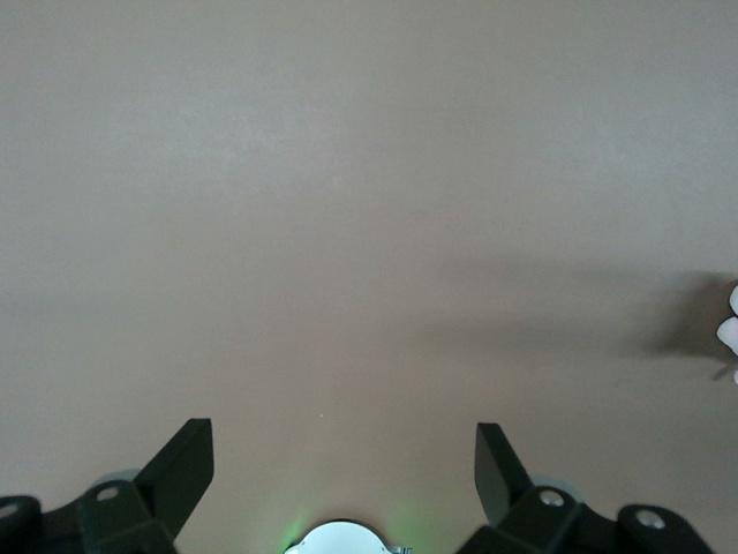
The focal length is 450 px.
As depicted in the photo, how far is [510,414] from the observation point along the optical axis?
0.641 metres

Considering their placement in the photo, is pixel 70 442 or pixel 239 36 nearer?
pixel 239 36

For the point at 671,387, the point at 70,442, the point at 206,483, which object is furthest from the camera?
the point at 70,442

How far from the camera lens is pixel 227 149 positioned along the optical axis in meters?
0.587

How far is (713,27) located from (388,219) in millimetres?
454

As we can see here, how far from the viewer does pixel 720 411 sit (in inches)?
24.72

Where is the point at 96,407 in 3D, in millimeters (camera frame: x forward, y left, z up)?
(665, 415, -189)

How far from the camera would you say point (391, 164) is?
583 millimetres

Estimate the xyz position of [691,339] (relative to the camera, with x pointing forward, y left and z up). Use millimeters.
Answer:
(611, -440, -80)

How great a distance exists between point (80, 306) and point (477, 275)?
22.27 inches

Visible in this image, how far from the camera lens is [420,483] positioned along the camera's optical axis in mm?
667

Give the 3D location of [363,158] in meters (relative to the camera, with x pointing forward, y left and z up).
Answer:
(0.583, 0.011, 0.161)

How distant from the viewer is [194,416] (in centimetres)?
66.1

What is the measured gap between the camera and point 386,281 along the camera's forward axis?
0.612 metres

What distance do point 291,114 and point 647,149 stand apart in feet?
1.508

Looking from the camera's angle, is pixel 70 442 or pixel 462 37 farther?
pixel 70 442

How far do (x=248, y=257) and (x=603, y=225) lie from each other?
1.569 feet

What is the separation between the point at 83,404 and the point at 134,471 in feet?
0.417

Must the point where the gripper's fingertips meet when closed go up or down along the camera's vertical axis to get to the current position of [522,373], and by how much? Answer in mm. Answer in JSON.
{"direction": "down", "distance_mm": 67}

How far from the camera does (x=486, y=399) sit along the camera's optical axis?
638 mm

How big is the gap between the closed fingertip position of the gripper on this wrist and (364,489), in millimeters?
567

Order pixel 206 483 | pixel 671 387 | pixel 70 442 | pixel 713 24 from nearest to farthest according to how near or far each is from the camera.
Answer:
pixel 206 483 → pixel 713 24 → pixel 671 387 → pixel 70 442

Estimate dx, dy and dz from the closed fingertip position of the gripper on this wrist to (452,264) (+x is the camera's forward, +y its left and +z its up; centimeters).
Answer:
(44.0, -11.9, 8.5)

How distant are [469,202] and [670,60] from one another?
0.295 m

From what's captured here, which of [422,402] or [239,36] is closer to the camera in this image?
[239,36]

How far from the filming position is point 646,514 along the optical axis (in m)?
0.098

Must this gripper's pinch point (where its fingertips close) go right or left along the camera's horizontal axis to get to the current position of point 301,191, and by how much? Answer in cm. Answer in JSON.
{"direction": "left", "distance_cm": 8.4}
